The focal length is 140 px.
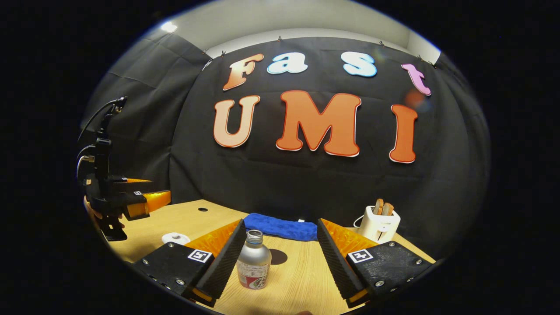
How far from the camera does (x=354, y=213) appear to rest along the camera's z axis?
495 millimetres

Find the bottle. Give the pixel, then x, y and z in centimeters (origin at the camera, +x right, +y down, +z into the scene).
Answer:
(254,266), at (-4.4, 19.4, 16.5)

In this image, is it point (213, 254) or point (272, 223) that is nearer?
point (213, 254)

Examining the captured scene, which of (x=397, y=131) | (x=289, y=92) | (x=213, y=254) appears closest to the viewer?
(x=213, y=254)

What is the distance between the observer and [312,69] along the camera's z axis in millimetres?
581

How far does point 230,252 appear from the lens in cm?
8.5

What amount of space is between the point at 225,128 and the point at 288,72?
1.568ft

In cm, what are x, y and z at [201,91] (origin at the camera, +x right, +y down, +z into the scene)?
(-55.3, -54.7, 74.3)

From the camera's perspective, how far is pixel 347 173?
1.629 feet

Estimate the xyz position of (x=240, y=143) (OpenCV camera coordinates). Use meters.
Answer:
(-0.188, -0.092, 0.621)

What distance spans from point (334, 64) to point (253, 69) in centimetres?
48.6

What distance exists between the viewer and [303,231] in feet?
1.52

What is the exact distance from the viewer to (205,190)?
2.246ft

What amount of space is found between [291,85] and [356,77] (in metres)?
0.34

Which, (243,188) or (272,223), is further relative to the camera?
(243,188)

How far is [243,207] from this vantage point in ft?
2.08

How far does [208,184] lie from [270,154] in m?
0.40

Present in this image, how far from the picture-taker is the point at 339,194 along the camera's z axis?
0.51 metres
